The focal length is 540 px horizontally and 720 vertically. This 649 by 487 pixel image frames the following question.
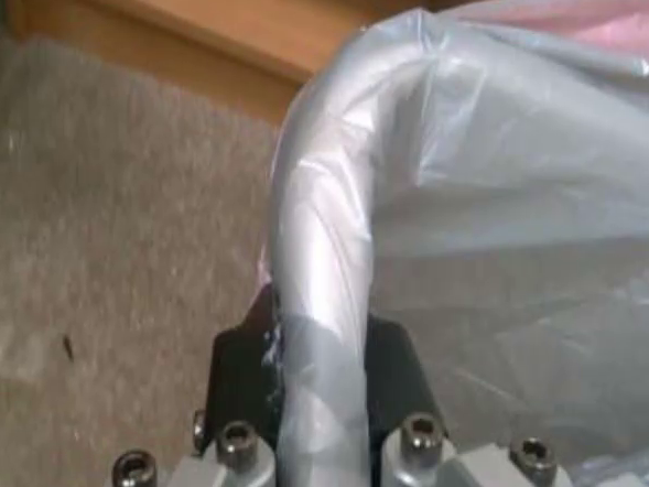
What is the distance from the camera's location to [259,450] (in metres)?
0.099

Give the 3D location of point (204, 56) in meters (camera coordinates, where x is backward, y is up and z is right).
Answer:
(-0.497, 0.130, -0.112)

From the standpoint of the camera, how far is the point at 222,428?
102 millimetres

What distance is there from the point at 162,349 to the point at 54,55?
236 millimetres

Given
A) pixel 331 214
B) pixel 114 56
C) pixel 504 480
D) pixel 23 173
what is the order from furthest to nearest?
pixel 114 56 → pixel 23 173 → pixel 331 214 → pixel 504 480

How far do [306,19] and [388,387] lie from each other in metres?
0.441

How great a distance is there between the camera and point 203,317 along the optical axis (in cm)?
42.3

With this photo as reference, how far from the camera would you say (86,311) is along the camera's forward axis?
39.0cm

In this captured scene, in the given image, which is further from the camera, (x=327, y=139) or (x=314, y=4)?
(x=314, y=4)

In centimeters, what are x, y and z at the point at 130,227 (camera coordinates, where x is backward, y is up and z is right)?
(-43.0, 1.0, -16.1)

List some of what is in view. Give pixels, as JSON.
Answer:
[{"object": "garbage bag", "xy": [559, 203]}]

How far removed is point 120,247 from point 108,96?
0.395 ft

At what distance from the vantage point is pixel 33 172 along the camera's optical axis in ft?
1.367

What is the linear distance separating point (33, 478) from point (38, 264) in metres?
0.123

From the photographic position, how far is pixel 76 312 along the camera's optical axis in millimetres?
386

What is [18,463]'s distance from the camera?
0.331m

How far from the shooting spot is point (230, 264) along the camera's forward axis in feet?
1.479

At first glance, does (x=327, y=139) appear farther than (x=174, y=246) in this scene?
No
